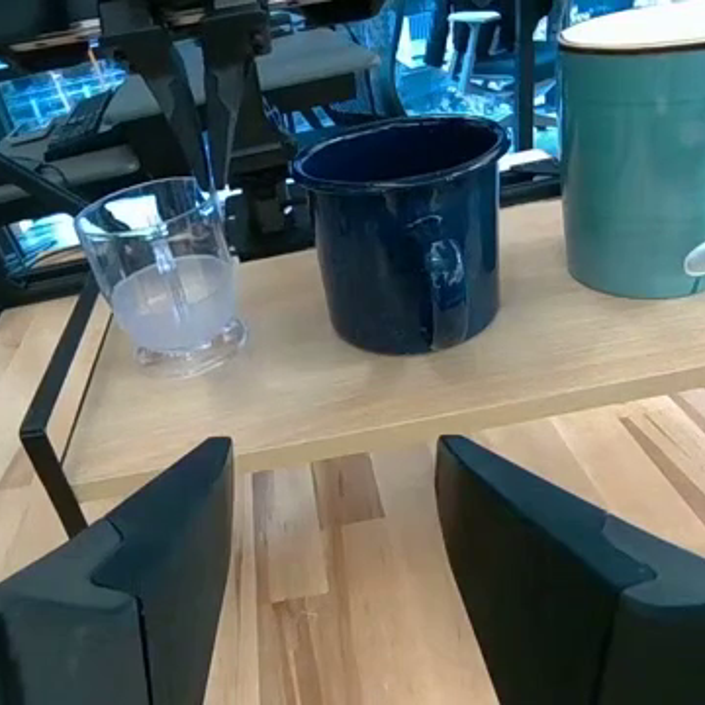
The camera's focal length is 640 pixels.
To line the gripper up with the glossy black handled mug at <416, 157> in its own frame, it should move 6 centimeters to the right and 4 centimeters up.
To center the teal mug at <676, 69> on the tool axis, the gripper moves 14 centimeters to the right and 7 centimeters up.
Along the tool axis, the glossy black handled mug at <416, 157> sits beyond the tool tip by 25 centimeters.
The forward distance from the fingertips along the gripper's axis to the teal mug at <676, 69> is 17 centimeters.
